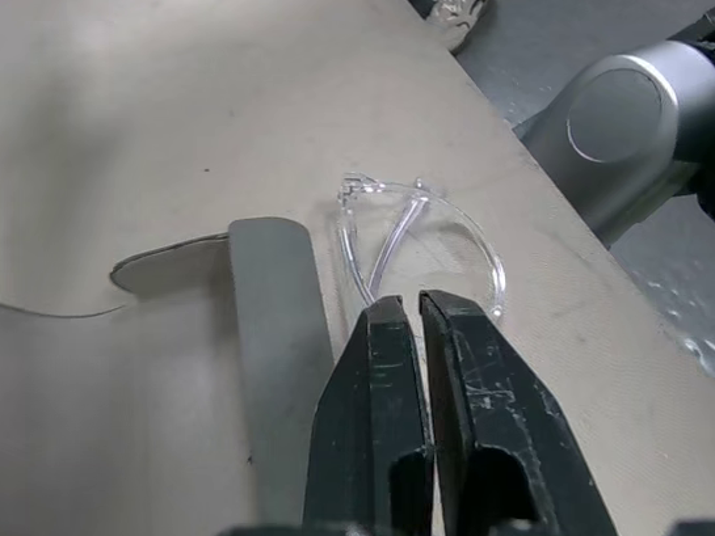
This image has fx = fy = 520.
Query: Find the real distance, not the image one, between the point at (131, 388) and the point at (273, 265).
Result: It comes to 6.4 centimetres.
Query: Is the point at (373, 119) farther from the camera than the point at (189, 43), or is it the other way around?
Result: Looks like the point at (189, 43).
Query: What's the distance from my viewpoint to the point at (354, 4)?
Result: Around 22.8 centimetres.
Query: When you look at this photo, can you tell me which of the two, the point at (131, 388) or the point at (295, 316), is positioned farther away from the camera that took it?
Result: The more distant is the point at (131, 388).
